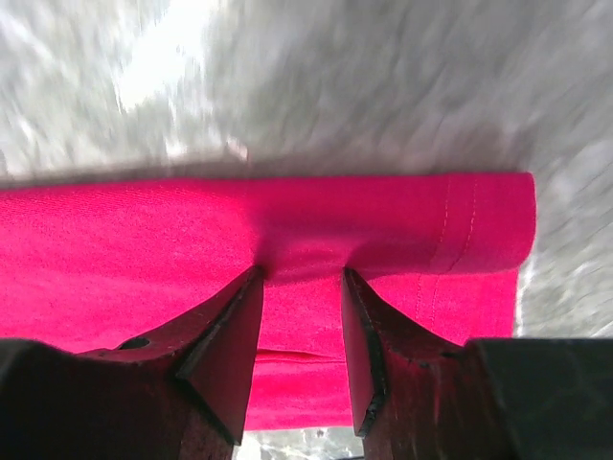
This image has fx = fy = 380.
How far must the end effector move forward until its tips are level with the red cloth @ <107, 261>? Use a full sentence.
The along-axis distance from the fingertips to the red cloth @ <107, 261> works out to 0.005m.
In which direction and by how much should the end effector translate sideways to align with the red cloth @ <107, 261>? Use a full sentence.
For the fingers to line up with the red cloth @ <107, 261>, the hand should shift 0.079m left.
